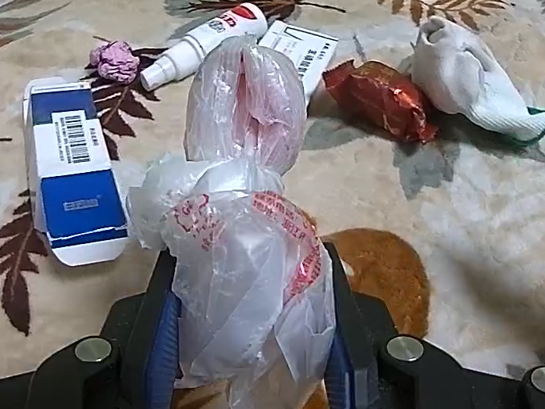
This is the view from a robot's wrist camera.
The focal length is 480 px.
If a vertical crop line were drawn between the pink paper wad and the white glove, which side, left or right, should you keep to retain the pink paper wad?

left

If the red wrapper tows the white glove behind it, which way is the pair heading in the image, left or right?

left

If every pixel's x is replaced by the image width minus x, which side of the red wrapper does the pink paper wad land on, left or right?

right

